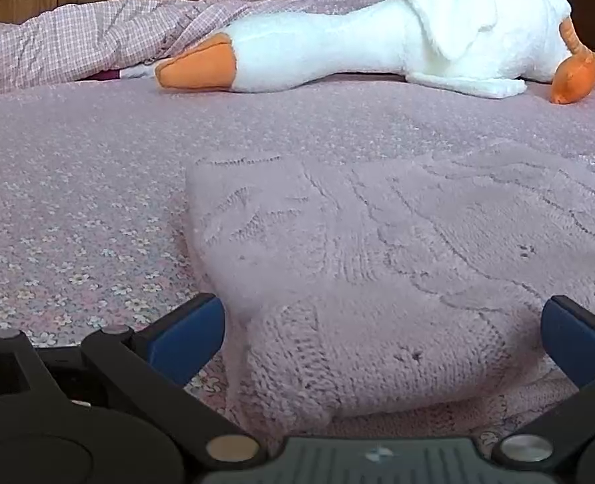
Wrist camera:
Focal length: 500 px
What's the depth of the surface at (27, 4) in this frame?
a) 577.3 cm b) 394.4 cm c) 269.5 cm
c
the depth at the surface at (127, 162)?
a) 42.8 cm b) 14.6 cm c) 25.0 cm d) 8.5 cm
a
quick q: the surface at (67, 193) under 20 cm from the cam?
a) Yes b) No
b
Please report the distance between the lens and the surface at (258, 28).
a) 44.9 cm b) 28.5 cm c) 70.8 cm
c
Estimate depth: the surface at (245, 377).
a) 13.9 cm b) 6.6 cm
a
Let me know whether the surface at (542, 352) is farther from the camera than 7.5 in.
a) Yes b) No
b
